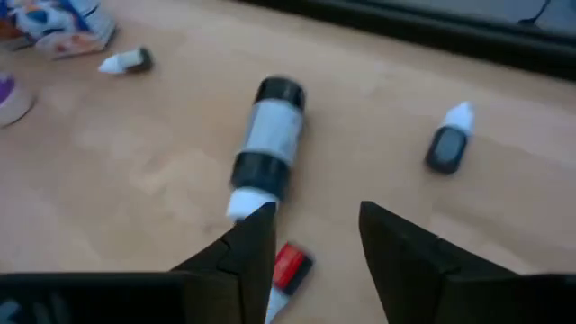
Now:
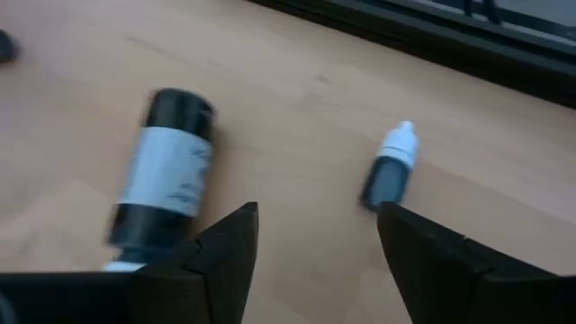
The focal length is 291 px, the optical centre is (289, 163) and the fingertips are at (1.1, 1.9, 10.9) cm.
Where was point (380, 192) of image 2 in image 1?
[443, 150]
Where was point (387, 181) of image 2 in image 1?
[449, 142]
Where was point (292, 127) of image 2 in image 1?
[365, 111]
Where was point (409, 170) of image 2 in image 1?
[468, 135]
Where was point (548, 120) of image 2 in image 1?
out of view
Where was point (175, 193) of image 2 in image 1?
[280, 147]
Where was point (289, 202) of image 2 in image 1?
[365, 164]
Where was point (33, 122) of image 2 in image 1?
[164, 111]
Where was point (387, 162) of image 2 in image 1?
[448, 130]
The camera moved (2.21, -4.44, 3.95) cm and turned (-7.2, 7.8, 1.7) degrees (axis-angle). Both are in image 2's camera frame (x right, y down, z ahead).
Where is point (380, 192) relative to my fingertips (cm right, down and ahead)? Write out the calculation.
Match in image 1: (443, 150)
Lens distortion: small
Without the rotation = (443, 150) rotated by (7.2, -7.8, -1.7) degrees = (396, 111)
Shift in y = 111 - 192 = -81 px
Pixels from centre = 111 - 163 = -52 px
Depth = (focal length · move down - pixels from centre · move ahead) / shift = (291 · (-4.44) - (-52) · 3.95) / (-81) = (-1292.04 - (-205.4)) / (-81) = -1086.64 / (-81) = 13.4 cm
Right of the camera = (x - centre x) · depth / focal length = (380 - 289) · 13.4 / 291 = 4.2 cm
Down from the camera = (y - centre y) · depth / focal length = (192 - 163) · 13.4 / 291 = 1.3 cm
Offset = (right, down, depth) - fingertips = (4.2, 1.3, 13.4) - (1.1, 1.9, 10.9) = (3.1, -0.6, 2.5) cm
Between the fingers? no
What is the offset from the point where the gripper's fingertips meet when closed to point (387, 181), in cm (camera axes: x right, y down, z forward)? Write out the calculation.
Match in image 1: (449, 142)
Lens distortion: small
Without the rotation = (449, 142) rotated by (7.2, -7.8, -1.7) degrees = (402, 103)
Shift in y = 103 - 181 = -78 px
Pixels from centre = 103 - 163 = -60 px
Depth = (focal length · move down - pixels from centre · move ahead) / shift = (291 · (-4.44) - (-60) · 3.95) / (-78) = (-1292.04 - (-237)) / (-78) = -1055.04 / (-78) = 13.5 cm
Right of the camera = (x - centre x) · depth / focal length = (387 - 289) · 13.5 / 291 = 4.5 cm
Down from the camera = (y - centre y) · depth / focal length = (181 - 163) · 13.5 / 291 = 0.8 cm
Offset = (right, down, depth) - fingertips = (4.5, 0.8, 13.5) - (1.1, 1.9, 10.9) = (3.4, -1.1, 2.6) cm
Between the fingers? no
